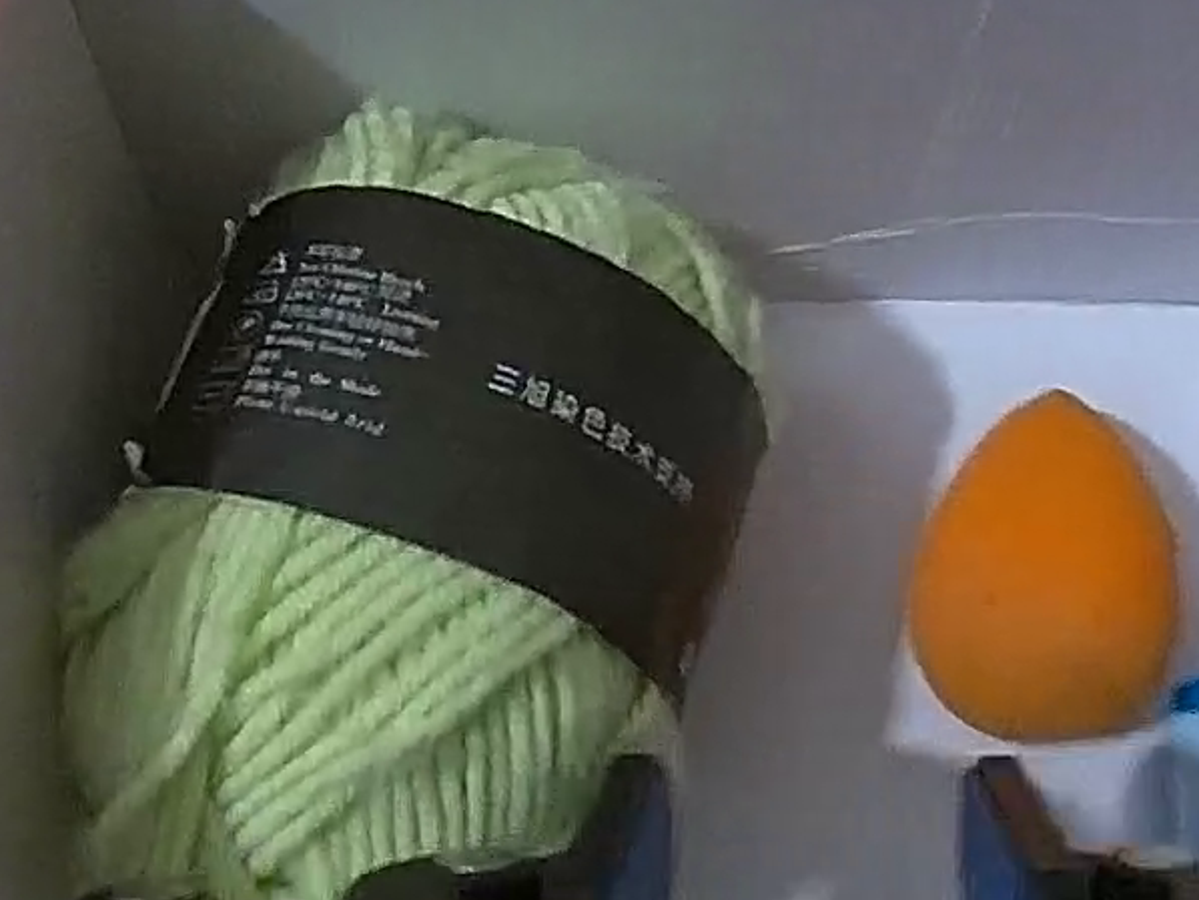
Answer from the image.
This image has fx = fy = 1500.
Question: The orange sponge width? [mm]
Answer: 36

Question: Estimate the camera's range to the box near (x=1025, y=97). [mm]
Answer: 202

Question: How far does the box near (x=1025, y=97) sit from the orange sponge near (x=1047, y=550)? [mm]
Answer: 62

